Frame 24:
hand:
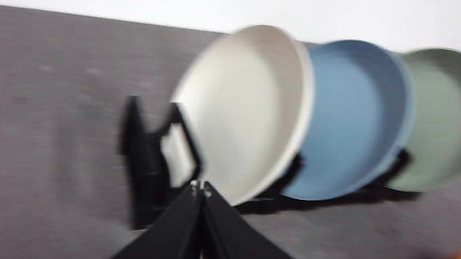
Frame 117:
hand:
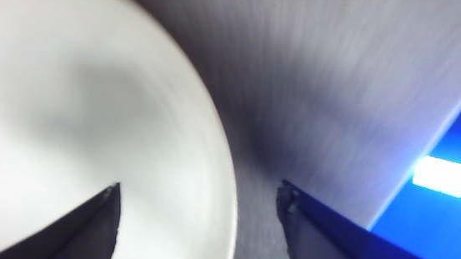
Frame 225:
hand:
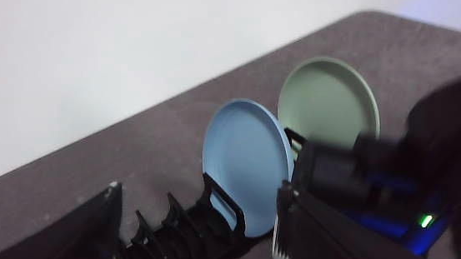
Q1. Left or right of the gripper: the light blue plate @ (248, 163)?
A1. right

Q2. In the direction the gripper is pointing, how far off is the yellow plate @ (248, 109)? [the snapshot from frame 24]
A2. approximately 27.4 centimetres

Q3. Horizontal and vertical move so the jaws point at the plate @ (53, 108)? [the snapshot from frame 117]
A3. 6.5 centimetres to the left, then 1.6 centimetres up

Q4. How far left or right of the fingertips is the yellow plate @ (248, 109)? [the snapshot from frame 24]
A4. 5.3 centimetres to the right

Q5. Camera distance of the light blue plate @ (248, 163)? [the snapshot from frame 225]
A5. approximately 56.3 centimetres

